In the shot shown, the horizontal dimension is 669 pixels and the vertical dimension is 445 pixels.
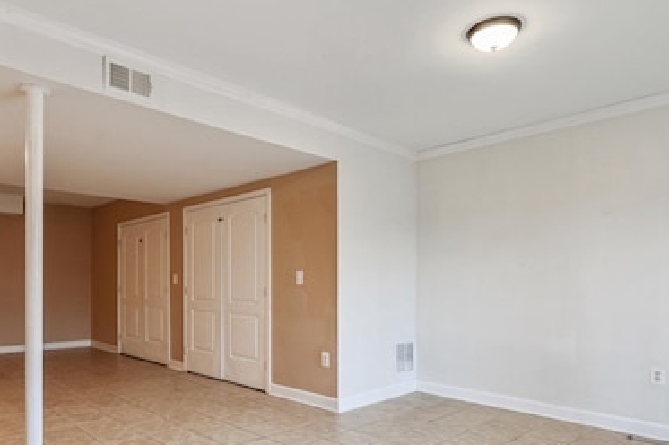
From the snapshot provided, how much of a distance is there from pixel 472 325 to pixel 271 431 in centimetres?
228

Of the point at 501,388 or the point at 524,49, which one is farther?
the point at 501,388

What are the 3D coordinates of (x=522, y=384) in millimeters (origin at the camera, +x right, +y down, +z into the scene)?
(1688, 1514, 4220)

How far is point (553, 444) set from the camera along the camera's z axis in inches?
133

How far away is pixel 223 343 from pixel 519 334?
3135 mm

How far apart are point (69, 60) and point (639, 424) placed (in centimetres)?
472

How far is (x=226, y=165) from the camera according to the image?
426 centimetres

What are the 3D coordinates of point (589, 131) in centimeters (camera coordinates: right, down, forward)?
(207, -71, 417)

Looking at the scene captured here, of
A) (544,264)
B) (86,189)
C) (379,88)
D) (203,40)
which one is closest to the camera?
(203,40)

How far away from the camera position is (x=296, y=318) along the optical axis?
4399 mm

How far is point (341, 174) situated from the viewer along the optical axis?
14.0 feet

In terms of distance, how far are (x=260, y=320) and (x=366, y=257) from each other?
1331 mm

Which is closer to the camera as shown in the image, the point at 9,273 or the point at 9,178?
the point at 9,178

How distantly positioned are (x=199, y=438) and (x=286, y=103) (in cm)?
267

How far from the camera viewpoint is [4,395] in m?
4.12

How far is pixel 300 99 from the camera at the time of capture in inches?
144

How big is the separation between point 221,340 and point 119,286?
2.87m

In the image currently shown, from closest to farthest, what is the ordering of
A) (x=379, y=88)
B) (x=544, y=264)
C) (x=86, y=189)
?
1. (x=379, y=88)
2. (x=544, y=264)
3. (x=86, y=189)

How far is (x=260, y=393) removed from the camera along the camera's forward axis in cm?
453

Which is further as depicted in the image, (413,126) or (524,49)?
(413,126)

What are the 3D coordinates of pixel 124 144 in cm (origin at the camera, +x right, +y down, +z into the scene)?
(-170, -61, 356)

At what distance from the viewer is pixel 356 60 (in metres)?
3.07

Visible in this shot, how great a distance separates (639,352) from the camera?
3.73m
